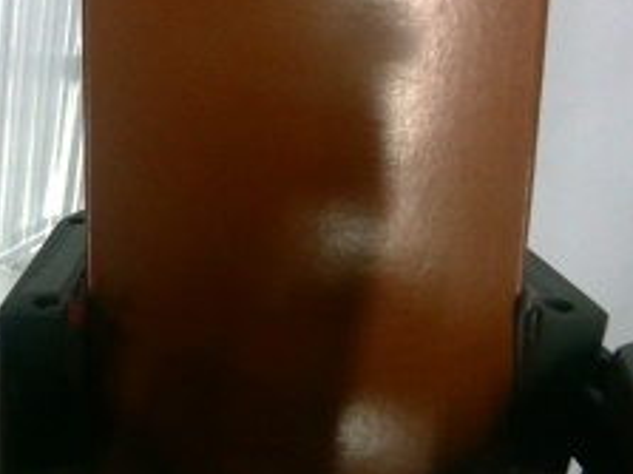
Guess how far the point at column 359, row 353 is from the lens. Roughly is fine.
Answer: 8 cm
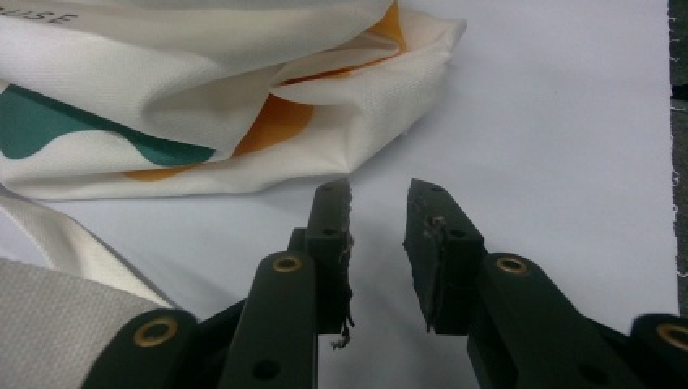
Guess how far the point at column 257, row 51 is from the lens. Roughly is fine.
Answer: 11 cm
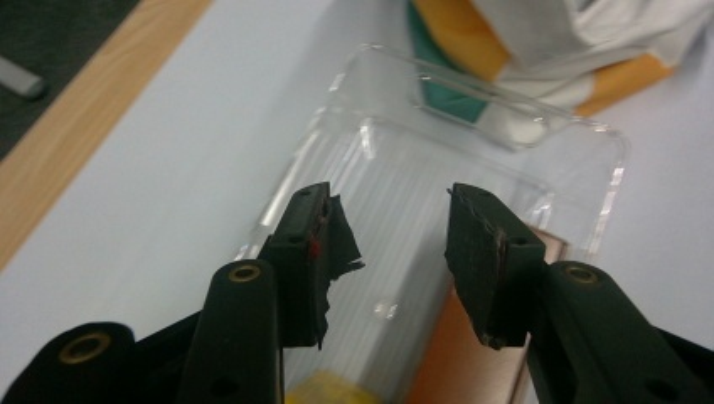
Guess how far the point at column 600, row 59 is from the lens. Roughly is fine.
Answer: 23 cm
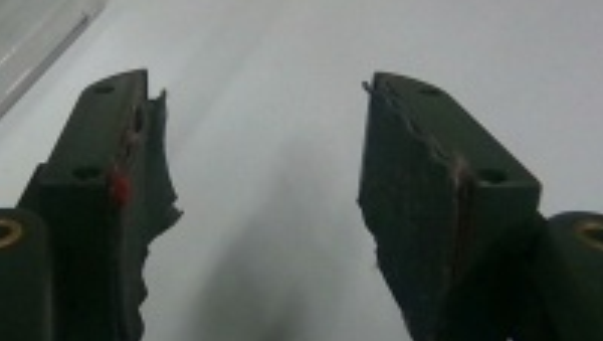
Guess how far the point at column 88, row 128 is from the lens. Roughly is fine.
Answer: 8 cm
